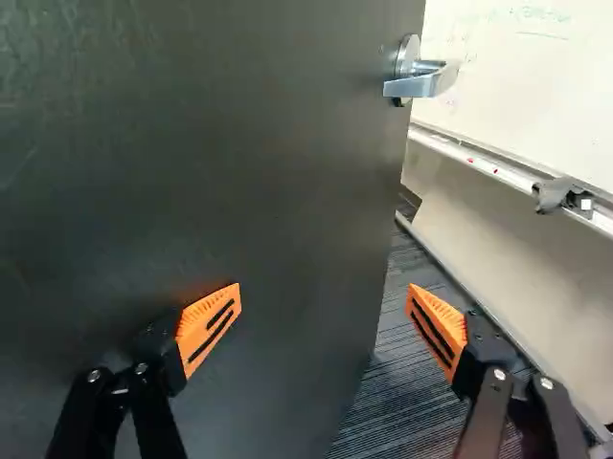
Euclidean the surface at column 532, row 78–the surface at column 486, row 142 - 0.218 metres.
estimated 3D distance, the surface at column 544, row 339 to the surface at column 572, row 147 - 0.754 metres.
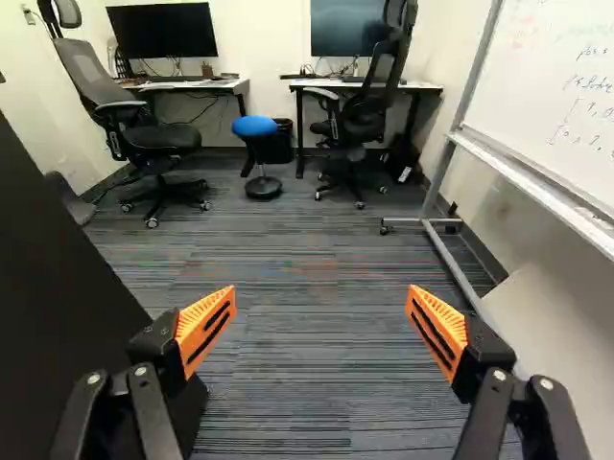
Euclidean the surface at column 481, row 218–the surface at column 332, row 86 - 1.461 metres.
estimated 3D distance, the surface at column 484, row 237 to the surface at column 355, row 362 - 1.096 metres.
